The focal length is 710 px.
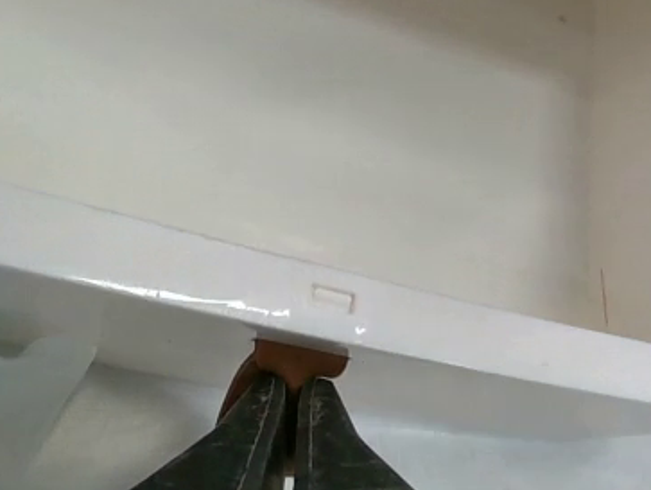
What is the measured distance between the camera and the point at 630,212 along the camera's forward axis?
0.240 metres

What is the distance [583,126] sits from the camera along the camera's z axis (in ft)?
0.891

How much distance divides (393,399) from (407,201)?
0.078 m

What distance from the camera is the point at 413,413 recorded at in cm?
19.3

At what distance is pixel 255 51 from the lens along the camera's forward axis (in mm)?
225

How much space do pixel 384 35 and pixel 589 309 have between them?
0.388 ft

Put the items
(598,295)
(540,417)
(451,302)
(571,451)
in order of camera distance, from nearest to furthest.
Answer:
1. (451,302)
2. (540,417)
3. (571,451)
4. (598,295)

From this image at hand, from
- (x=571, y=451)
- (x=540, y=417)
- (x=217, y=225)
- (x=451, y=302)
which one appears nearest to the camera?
(x=451, y=302)

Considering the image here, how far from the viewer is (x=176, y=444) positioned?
0.597ft

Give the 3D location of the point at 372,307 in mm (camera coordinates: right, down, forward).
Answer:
(9, 12, 135)

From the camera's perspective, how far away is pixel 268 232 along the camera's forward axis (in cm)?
21.1

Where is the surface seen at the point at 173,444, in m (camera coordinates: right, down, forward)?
(-0.040, 0.053, 0.182)

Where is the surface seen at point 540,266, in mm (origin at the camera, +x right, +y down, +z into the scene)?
(75, 8, 245)

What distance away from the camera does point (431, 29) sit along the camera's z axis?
0.839 ft

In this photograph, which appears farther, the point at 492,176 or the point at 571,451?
the point at 492,176

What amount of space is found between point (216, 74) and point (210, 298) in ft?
0.372

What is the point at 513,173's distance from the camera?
25.2 centimetres

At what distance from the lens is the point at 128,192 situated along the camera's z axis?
198 millimetres

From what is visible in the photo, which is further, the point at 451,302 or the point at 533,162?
the point at 533,162

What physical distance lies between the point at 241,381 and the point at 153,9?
0.421 feet

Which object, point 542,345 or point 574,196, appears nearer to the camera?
point 542,345

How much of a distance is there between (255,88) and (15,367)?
0.114 m

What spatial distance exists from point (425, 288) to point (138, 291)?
12.3cm
